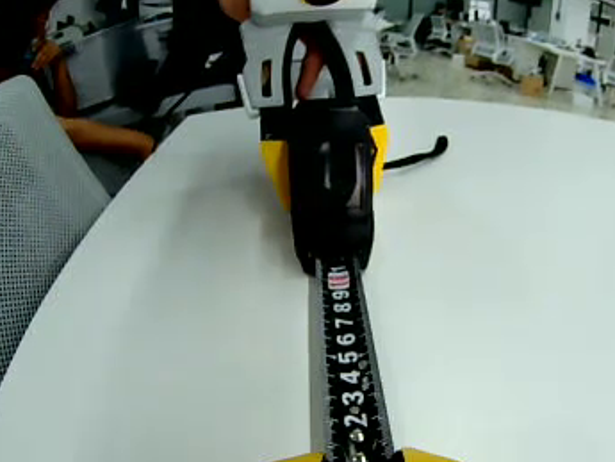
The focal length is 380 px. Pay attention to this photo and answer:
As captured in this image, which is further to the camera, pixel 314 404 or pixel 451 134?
pixel 451 134

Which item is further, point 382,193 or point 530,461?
point 382,193

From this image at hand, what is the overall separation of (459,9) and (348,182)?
19.187ft

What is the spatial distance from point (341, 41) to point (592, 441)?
0.853ft

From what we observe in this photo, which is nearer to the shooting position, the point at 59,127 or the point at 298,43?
the point at 298,43

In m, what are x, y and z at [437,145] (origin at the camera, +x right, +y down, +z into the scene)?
(0.127, -0.087, 0.353)

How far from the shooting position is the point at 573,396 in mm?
124

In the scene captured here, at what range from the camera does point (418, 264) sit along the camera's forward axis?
0.218 metres

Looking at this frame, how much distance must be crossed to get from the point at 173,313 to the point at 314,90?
0.565 ft

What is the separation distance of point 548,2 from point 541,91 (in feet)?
6.240

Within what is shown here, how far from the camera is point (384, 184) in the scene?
1.006 ft

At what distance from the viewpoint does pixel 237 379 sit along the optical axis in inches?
6.25

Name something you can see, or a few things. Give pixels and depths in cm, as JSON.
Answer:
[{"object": "blade", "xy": [350, 366], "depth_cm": 14.3}, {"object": "case", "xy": [332, 189], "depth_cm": 19.3}]

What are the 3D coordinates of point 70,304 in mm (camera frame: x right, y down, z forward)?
(-160, 44, 212)

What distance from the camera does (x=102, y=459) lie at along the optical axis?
0.401 feet

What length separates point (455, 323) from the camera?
0.174 m

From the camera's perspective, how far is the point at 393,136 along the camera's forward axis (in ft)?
1.333

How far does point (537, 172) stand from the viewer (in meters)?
0.313
